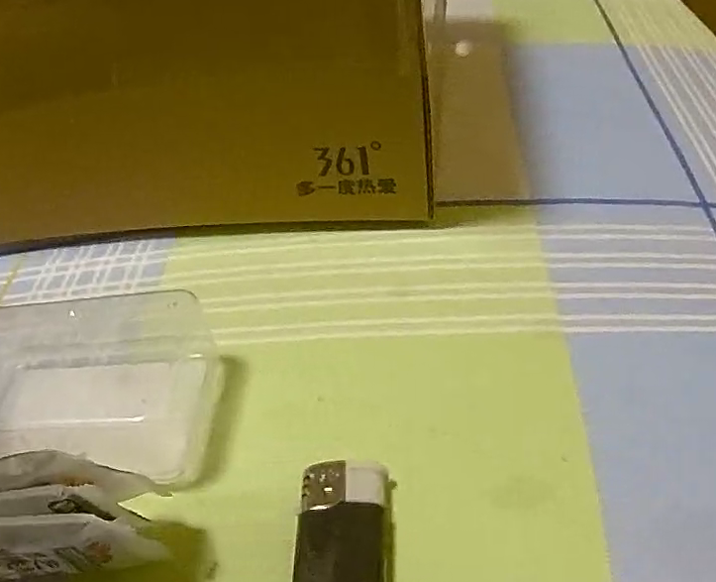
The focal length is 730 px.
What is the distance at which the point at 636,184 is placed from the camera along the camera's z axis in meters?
0.304

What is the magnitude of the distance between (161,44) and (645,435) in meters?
0.202

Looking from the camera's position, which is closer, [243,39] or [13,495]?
[13,495]

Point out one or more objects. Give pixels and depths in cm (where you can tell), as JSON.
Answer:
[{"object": "brown cardboard box", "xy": [135, 101], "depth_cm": 26.1}, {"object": "clear plastic tray", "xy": [105, 378]}]

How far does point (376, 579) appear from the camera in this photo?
150mm

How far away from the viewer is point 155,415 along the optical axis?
0.227 meters

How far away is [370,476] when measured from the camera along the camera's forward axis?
0.188m

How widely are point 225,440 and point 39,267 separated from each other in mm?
144

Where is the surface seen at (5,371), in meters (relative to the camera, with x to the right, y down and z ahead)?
(-0.129, 0.025, 0.251)

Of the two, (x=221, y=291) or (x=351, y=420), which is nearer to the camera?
(x=351, y=420)

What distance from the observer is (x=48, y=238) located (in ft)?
1.052

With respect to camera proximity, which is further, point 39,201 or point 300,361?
point 39,201

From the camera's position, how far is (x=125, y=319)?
264 mm

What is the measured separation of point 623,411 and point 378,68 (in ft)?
0.446

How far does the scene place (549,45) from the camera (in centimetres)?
42.2

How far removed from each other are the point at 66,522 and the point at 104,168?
0.169 meters

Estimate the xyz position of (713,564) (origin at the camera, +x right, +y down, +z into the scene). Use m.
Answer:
(0.094, 0.066, 0.168)

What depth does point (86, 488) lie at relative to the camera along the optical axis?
6.26 inches
